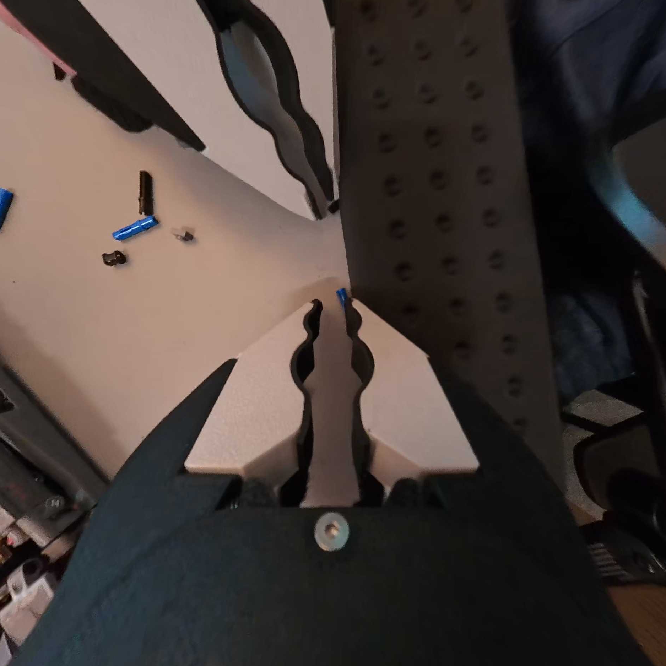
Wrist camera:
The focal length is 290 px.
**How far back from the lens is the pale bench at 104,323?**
6.4 in

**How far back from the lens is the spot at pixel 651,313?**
4.4 in

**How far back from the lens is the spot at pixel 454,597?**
1.7 in

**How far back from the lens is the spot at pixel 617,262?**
4.8 in

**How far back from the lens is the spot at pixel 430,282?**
5.7 in

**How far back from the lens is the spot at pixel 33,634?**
1.7 in

